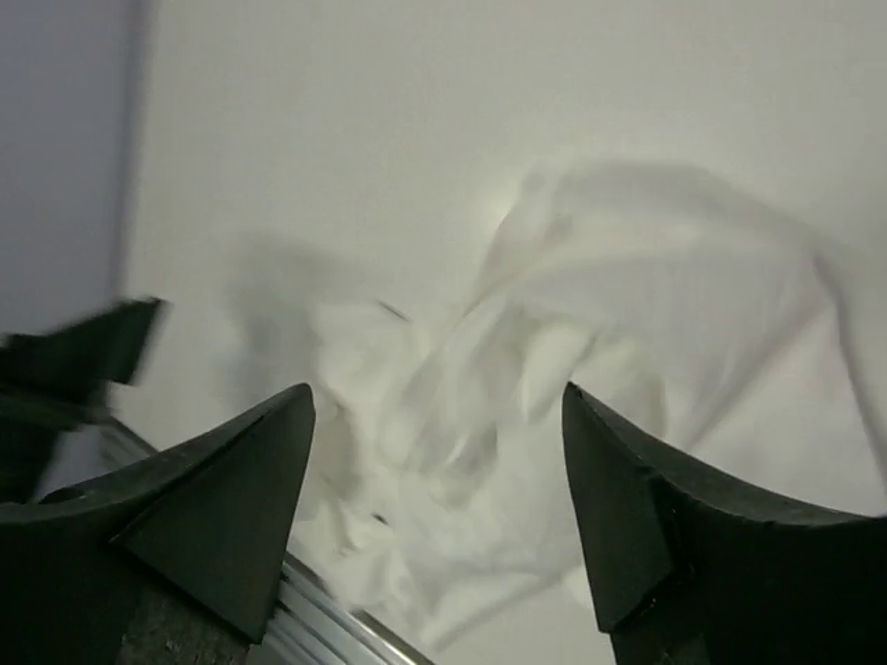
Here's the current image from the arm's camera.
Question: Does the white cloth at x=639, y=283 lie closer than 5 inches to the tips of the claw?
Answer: No

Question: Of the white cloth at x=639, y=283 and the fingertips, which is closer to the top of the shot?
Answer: The white cloth at x=639, y=283

